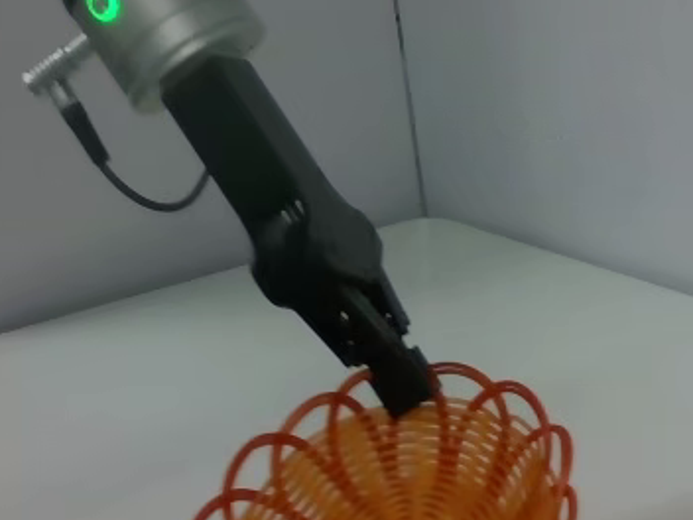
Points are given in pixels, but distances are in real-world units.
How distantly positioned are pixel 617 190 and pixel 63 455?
383 mm

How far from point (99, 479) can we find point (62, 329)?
28.1 cm

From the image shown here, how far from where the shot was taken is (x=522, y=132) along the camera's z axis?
0.860m

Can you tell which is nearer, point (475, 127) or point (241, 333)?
point (241, 333)

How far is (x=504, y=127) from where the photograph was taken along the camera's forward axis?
2.876 ft

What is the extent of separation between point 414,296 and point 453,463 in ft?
1.237

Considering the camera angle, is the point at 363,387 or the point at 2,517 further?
the point at 363,387

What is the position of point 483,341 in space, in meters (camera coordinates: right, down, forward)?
(0.081, 0.048, 0.706)

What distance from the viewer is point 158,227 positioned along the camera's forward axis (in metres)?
0.933

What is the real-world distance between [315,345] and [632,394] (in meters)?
0.218

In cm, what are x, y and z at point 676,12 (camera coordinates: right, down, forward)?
(18.5, -13.9, 67.5)

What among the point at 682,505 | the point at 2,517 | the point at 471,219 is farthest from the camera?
the point at 471,219

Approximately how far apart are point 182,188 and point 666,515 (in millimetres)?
540

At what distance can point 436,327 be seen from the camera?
2.432ft

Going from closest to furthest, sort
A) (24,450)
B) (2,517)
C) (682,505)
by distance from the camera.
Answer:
(682,505), (2,517), (24,450)

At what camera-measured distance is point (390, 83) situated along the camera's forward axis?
3.257ft

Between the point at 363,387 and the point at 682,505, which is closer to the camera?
the point at 682,505

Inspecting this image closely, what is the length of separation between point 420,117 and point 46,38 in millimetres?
313

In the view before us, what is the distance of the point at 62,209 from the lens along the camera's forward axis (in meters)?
0.898

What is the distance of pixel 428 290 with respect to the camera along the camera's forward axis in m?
0.819

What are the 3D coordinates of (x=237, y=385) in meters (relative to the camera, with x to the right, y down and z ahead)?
(-0.064, 0.074, 0.700)

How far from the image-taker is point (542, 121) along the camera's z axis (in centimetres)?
83.0

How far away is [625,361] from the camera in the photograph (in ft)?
2.122
